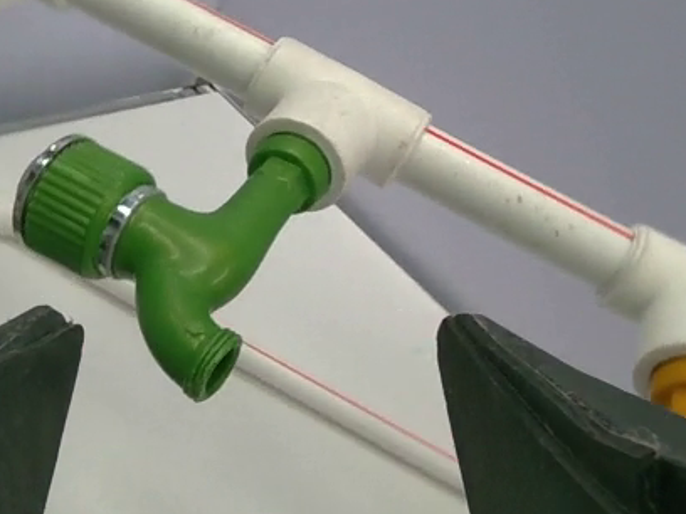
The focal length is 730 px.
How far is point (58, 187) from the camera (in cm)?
20.2
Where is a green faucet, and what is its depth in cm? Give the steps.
Pixel: (98, 220)
Edge pixels: (37, 157), (254, 271)
Span in the image = sqrt((254 - 37)**2 + (271 - 157)**2) = 245 px
Actual span ~ 6.9 cm
Depth = focal length * actual span / span in the image = 730 * 6.9 / 245 = 20.6 cm
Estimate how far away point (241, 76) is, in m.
0.272
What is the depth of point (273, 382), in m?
0.640
